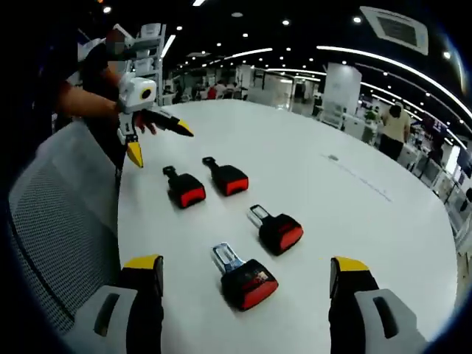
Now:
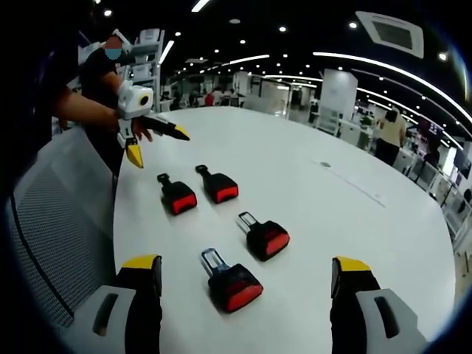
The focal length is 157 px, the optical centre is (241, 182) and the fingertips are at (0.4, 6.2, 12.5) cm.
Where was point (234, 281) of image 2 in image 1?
[248, 278]
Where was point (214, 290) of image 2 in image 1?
[227, 288]
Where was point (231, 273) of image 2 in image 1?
[245, 270]
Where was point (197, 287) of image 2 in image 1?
[209, 285]
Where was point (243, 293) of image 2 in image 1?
[258, 290]
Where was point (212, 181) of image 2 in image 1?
[220, 173]
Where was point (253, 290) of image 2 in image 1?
[268, 286]
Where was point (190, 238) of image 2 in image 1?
[200, 233]
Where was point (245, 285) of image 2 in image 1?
[261, 281]
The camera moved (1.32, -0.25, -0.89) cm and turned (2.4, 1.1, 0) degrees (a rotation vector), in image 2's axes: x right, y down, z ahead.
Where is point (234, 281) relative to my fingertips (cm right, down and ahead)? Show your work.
Same point in image 1: (248, 278)
Lens distortion: too large to triangulate
Depth ≈ 14.3 cm
Right of the camera ≈ -0.7 cm
Down from the camera ≈ 10.6 cm
From the fingertips = (right, down, depth) - fingertips = (-0.7, 10.6, 14.3) - (0.4, 6.2, 12.5) = (-1.1, 4.4, 1.8) cm
Between the fingers? no
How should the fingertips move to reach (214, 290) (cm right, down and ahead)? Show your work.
Same point in image 1: (227, 288)
Lens distortion: too large to triangulate
Depth ≈ 13.8 cm
Right of the camera ≈ -2.9 cm
Down from the camera ≈ 11.8 cm
From the fingertips = (right, down, depth) - fingertips = (-2.9, 11.8, 13.8) - (0.4, 6.2, 12.5) = (-3.3, 5.6, 1.3) cm
Between the fingers? no
